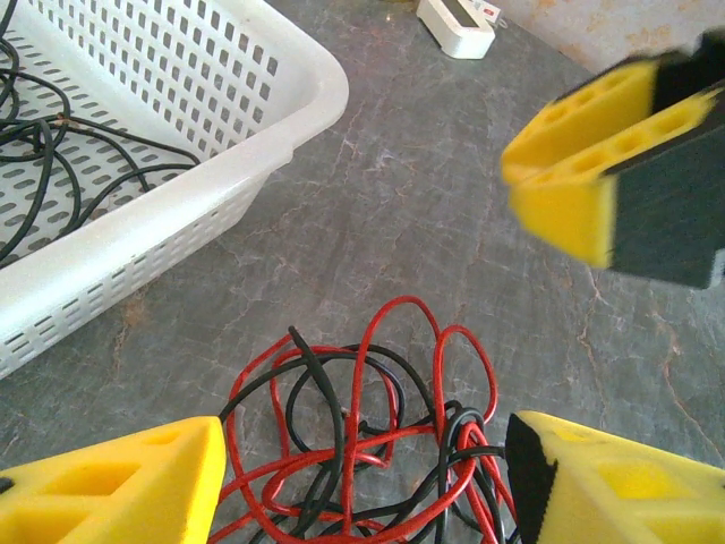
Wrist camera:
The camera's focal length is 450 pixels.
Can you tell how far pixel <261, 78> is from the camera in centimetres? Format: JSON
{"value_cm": 22.7}
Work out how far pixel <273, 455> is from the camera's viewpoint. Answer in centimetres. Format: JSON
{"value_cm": 20.8}
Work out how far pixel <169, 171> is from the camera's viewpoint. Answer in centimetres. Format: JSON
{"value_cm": 27.0}
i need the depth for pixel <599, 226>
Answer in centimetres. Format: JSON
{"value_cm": 14.1}
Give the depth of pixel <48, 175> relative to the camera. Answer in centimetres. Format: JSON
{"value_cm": 21.1}
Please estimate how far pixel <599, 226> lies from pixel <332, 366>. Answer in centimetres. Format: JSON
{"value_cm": 14.9}
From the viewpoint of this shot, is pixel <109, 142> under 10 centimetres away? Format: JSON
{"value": false}
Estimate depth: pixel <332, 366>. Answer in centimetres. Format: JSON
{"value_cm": 24.0}
